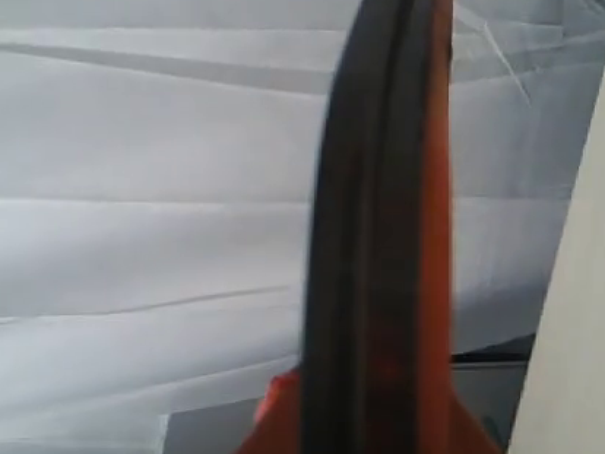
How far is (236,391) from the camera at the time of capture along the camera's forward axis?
76.2 cm

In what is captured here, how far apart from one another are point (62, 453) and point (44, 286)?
0.640 ft

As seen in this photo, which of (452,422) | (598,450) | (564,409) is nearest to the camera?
(452,422)

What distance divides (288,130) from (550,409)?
12.67 inches

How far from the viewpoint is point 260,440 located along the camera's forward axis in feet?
0.298

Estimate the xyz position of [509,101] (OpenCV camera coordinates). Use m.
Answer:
(0.181, -0.110, 0.621)

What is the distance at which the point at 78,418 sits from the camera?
72.3 cm

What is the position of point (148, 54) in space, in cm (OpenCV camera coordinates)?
(-12.0, -13.5, 57.5)

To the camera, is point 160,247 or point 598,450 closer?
point 598,450

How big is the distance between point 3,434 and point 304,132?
1.358ft

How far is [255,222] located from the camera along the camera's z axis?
2.109 feet

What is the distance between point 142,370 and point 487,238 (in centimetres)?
35.2

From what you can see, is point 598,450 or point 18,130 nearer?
point 598,450

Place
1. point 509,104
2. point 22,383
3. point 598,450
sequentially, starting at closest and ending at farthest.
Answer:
point 598,450 → point 509,104 → point 22,383

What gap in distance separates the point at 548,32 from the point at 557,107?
6.7 cm

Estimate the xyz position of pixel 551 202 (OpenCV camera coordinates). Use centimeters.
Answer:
(23.5, -2.3, 66.4)

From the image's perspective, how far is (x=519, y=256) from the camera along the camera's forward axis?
0.688m

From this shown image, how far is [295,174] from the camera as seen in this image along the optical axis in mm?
628

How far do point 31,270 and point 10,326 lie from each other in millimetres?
62

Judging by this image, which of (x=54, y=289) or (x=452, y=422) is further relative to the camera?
(x=54, y=289)

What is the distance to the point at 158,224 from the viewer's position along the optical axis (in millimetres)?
634

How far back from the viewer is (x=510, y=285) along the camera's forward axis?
27.90 inches

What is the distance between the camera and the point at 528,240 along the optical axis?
2.228 ft
